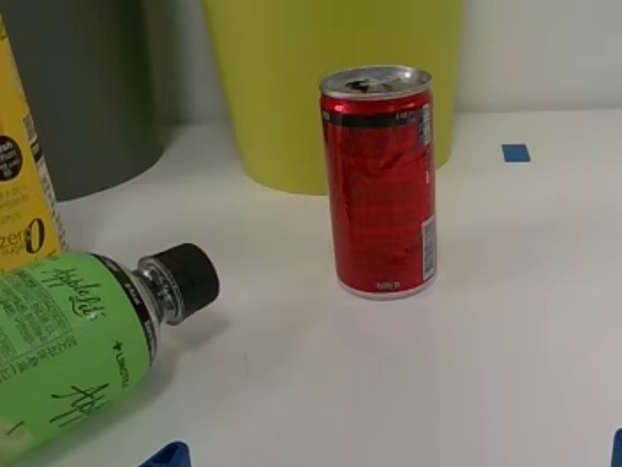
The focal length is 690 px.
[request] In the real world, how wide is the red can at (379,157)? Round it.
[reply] 5 cm wide.
